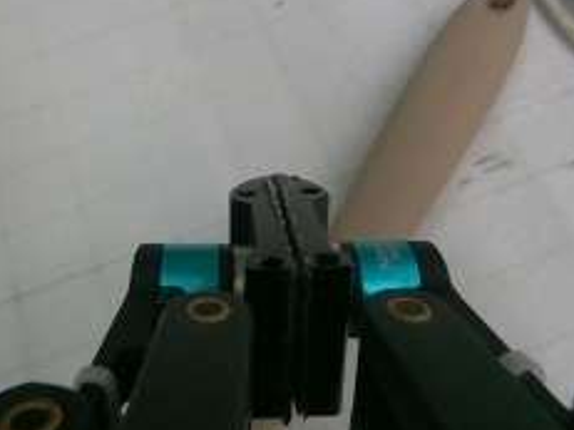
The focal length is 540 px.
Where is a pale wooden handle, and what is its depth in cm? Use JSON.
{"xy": [436, 118], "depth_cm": 14.0}
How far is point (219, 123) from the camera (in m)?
0.163
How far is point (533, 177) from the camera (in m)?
0.144
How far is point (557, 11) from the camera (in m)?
0.161
